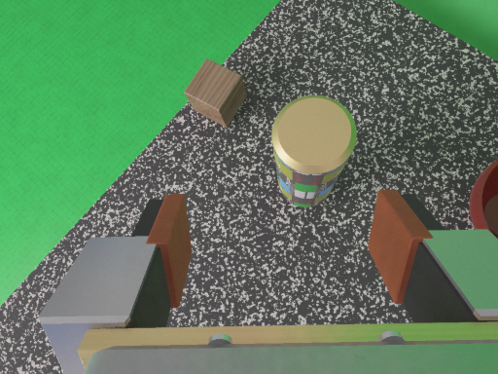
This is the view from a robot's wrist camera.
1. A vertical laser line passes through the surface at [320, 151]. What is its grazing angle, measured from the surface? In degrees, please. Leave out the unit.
90
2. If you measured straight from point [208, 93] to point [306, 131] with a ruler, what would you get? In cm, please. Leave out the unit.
15.0
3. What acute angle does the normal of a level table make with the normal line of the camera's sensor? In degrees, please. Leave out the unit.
15
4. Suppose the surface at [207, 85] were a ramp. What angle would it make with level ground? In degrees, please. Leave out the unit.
0
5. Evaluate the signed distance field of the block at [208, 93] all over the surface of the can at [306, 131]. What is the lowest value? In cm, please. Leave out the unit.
7.5
